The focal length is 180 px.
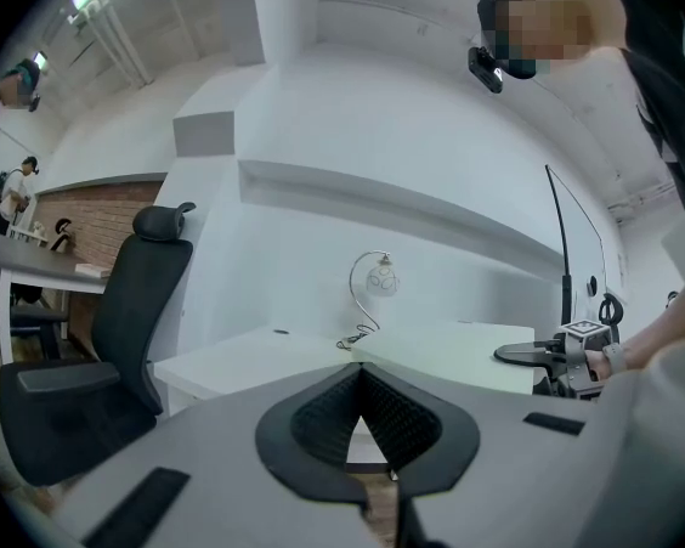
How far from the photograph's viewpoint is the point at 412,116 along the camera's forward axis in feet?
2.837

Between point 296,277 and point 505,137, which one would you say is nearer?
point 296,277

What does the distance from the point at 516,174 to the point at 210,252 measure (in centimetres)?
194.3

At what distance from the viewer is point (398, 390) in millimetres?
75

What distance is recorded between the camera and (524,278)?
92.6 cm

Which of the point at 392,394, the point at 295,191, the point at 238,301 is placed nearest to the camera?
the point at 392,394

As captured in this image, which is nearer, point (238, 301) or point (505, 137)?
point (238, 301)

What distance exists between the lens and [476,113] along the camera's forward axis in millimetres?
951

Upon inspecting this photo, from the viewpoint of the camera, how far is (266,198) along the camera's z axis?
2.960ft

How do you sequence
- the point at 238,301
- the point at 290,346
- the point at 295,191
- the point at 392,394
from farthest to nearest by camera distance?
the point at 295,191 > the point at 238,301 > the point at 290,346 > the point at 392,394

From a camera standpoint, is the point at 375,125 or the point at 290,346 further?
the point at 375,125

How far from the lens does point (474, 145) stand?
875 millimetres

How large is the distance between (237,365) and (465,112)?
6.380 feet

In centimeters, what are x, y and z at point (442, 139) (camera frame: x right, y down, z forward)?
(59.1, -81.9, 85.2)

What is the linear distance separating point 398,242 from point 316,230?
424mm

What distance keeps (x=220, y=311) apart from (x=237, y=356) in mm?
534

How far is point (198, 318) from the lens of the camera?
2.285 ft

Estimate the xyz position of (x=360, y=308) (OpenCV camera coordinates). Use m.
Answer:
(0.081, 0.160, 0.847)

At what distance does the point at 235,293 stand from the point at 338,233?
1.903ft

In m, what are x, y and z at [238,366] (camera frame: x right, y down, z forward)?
(-0.224, 0.197, 0.346)

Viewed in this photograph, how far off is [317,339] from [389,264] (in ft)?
1.428

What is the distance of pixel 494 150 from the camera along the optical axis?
35.18 inches

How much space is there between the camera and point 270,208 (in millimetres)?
895
